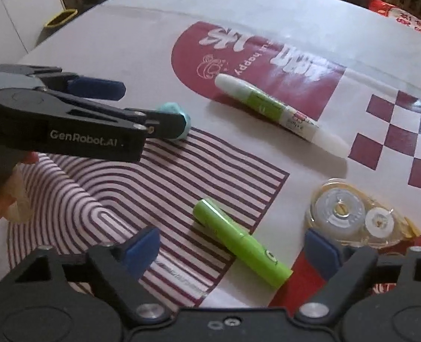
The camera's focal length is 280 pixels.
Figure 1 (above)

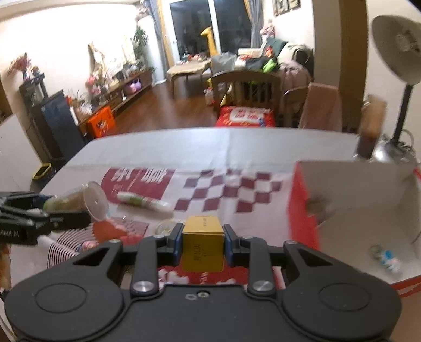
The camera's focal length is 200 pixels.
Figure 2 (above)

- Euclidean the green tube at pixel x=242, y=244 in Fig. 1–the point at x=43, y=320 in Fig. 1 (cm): 14.3
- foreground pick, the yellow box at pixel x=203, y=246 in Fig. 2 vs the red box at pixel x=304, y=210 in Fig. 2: yellow box
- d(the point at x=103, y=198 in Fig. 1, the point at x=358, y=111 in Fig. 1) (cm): 24.8
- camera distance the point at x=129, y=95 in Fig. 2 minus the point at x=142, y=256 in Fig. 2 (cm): 331.5
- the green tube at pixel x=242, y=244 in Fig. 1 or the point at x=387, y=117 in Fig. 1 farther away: point at x=387, y=117 in Fig. 1
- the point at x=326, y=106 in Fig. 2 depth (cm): 80.4
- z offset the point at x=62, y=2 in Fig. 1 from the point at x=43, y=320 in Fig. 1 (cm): 151.1
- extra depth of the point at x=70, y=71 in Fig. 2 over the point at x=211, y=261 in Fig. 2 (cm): 207.4
